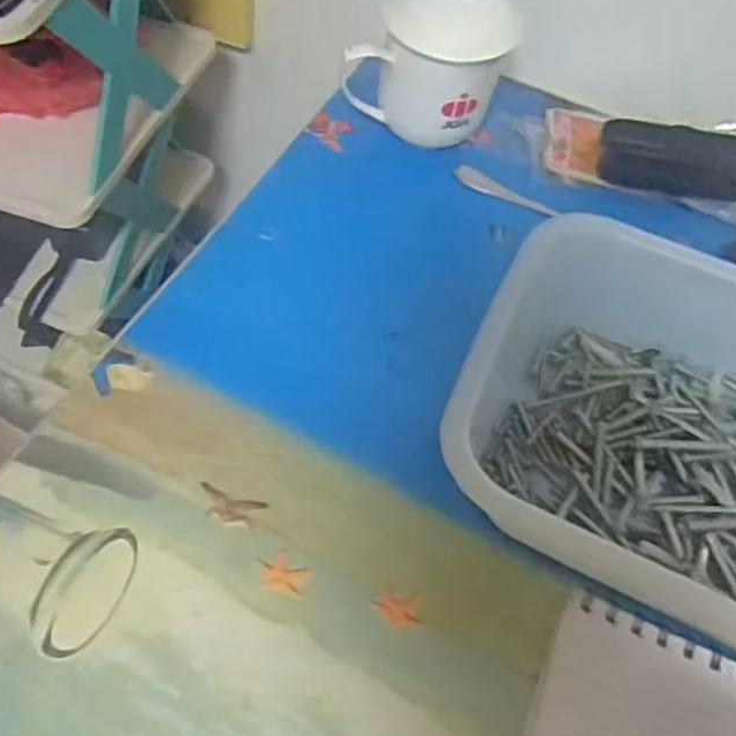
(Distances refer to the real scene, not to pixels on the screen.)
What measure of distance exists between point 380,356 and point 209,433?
0.119 meters

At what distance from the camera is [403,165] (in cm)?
56.5

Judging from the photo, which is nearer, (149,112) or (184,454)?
(184,454)

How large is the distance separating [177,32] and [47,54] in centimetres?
16.3

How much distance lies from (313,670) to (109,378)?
0.639 feet

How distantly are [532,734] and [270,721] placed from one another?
4.70 inches

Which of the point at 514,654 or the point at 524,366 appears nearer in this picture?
the point at 514,654

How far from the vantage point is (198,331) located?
462mm

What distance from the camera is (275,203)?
20.58 inches

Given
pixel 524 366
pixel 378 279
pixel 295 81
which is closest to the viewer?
pixel 524 366

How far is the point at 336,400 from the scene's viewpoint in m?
0.456

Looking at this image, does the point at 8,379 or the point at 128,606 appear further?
the point at 8,379

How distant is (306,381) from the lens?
461 mm

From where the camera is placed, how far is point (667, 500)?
432 mm

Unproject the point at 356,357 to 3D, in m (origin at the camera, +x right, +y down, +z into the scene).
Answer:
(-0.008, -0.007, 0.476)

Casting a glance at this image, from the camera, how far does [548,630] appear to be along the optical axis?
39.2 cm

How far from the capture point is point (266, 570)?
38.7 centimetres

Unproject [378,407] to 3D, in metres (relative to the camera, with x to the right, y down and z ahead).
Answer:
(0.005, 0.023, 0.457)

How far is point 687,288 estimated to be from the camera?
18.18 inches

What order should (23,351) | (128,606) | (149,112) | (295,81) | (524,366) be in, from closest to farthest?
(128,606)
(524,366)
(149,112)
(295,81)
(23,351)

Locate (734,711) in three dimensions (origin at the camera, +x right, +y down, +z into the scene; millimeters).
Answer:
(168, 158, 379)

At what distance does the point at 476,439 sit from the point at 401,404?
0.050 metres

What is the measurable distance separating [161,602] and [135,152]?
37.7cm
